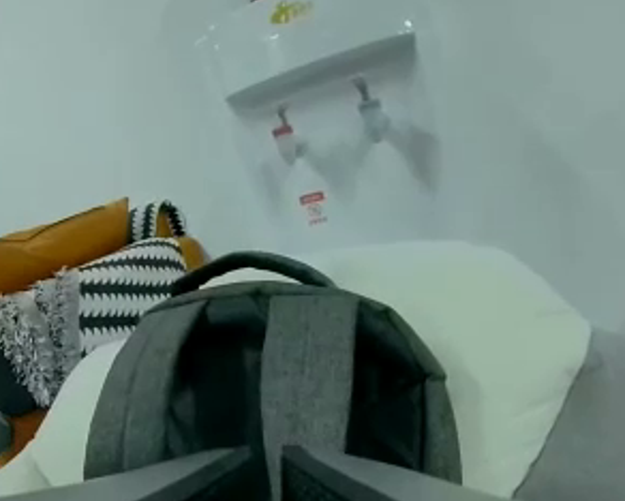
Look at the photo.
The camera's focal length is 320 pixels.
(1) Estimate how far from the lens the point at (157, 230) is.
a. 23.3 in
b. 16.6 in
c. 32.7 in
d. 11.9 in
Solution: c. 32.7 in
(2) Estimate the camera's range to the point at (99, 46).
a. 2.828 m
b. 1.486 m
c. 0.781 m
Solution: c. 0.781 m
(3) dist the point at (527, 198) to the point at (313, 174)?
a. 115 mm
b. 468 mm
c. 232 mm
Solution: b. 468 mm
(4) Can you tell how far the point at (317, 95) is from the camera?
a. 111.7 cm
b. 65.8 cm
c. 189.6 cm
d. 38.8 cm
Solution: d. 38.8 cm
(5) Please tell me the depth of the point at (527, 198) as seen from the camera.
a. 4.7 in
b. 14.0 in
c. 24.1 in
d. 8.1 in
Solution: c. 24.1 in
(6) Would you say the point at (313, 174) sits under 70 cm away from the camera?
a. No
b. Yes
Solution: b. Yes
